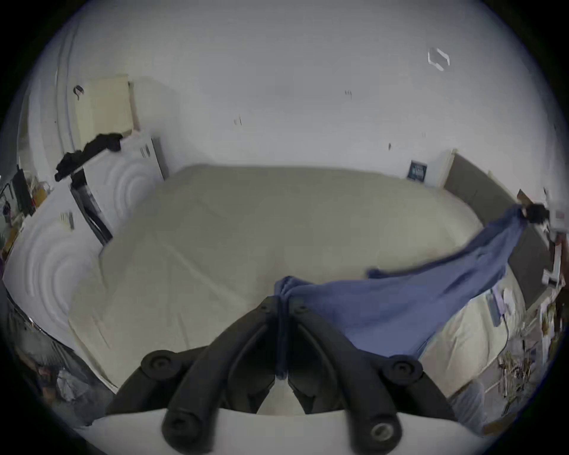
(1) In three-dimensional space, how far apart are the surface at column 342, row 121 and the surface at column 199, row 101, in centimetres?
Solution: 88.0cm
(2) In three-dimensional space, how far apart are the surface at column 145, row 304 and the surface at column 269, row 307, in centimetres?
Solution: 44.5cm
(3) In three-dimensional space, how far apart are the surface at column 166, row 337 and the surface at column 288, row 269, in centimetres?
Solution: 35.2cm
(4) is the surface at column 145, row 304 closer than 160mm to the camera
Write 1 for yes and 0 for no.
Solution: 0
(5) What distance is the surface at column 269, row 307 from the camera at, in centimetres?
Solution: 9.6cm
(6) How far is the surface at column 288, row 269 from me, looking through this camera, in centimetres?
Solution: 42.1cm
